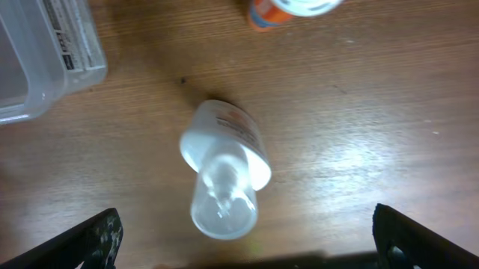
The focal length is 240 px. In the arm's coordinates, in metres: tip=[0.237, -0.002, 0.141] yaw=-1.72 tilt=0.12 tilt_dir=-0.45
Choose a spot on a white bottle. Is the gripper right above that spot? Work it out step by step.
White bottle: at (221, 146)
Going straight down, the gripper lands at: (235, 198)
Gap right in the picture ≈ -0.007 m
Gap up in the picture ≈ 0.014 m
Picture right, in the arm's axes = (cos(yaw), sin(yaw)) = (cos(-1.72), sin(-1.72)) = (-0.149, -0.989)
Picture up, in the arm's axes = (-sin(yaw), cos(yaw)) = (0.989, -0.149)
Move = gap right * picture right + gap up * picture up = -0.007 * (-0.149, -0.989) + 0.014 * (0.989, -0.149) = (0.015, 0.005) m
Goal = tip + move = (0.237, -0.002) + (0.015, 0.005) = (0.252, 0.003) m
Distance to move = sqrt(0.015^2 + 0.005^2) = 0.016 m
Lined up (within 0.02 m)? 0.016 < 0.02, so yes
